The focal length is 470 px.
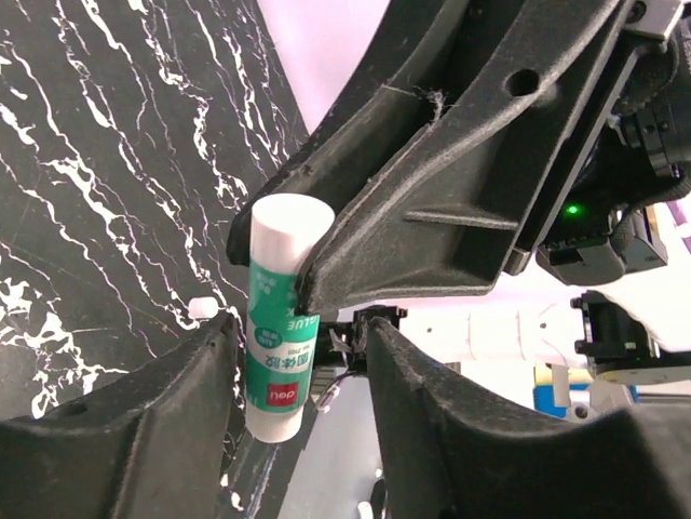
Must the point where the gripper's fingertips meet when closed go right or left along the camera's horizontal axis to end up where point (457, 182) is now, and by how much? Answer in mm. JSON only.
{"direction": "right", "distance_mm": 47}

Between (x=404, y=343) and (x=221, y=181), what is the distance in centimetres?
43.2

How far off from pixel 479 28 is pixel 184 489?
139mm

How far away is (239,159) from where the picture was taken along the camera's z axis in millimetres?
540

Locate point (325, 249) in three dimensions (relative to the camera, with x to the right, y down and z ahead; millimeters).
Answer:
(-5, -2, 110)

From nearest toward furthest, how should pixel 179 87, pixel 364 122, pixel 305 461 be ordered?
pixel 364 122 → pixel 179 87 → pixel 305 461

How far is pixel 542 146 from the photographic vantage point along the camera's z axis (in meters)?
0.142

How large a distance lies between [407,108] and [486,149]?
28 mm

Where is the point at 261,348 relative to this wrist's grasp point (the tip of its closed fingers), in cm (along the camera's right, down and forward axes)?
(-0.8, 0.5, -2.2)

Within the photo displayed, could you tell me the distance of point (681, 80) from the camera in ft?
0.599

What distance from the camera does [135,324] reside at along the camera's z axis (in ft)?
1.239

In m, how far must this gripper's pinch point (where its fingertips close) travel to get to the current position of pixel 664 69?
0.156

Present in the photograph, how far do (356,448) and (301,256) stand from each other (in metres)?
0.739

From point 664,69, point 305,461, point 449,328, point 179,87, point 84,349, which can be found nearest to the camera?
point 664,69

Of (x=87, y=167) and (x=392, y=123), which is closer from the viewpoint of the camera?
(x=392, y=123)

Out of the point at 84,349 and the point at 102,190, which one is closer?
the point at 84,349

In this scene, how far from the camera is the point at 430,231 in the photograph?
0.143 metres

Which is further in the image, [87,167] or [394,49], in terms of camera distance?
[87,167]

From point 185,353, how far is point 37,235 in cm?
27.1

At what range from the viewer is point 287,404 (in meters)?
0.139

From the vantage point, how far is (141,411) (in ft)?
0.224

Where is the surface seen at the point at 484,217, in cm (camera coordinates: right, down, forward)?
(4.2, -1.3, 14.5)

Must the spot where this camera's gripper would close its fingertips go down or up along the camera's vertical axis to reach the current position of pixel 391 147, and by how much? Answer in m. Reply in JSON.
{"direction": "up", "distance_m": 0.051}

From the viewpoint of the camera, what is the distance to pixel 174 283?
1.392ft

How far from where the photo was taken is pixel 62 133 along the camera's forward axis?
330 millimetres

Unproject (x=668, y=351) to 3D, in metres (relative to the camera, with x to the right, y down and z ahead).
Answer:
(0.281, 0.081, 0.426)

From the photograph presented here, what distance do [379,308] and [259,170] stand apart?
22.8 cm
